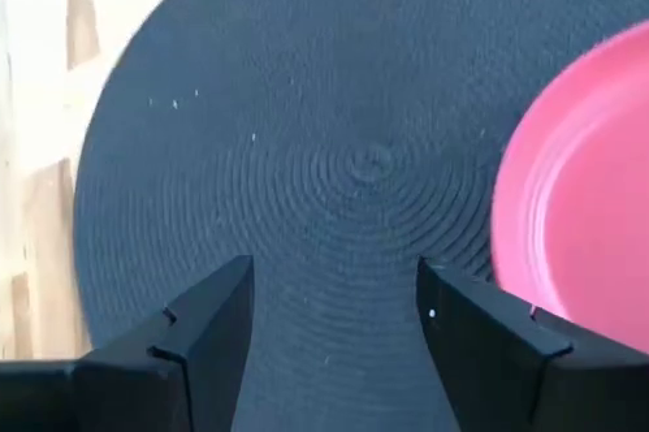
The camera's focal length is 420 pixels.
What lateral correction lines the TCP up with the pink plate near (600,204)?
right by 11.4 centimetres

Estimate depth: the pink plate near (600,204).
17.4 centimetres

